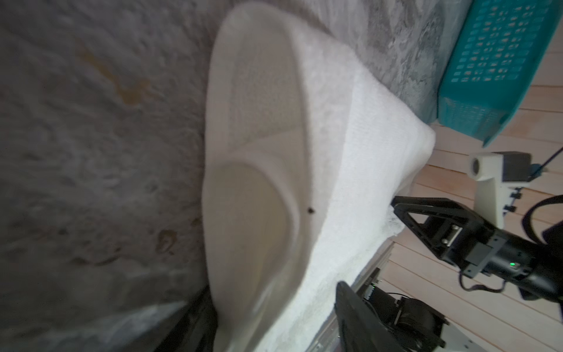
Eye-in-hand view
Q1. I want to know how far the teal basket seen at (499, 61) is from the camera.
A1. 300 millimetres

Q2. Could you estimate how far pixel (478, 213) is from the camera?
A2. 264 millimetres

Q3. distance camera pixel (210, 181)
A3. 72 millimetres

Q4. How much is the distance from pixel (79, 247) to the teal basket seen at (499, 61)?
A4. 501 millimetres

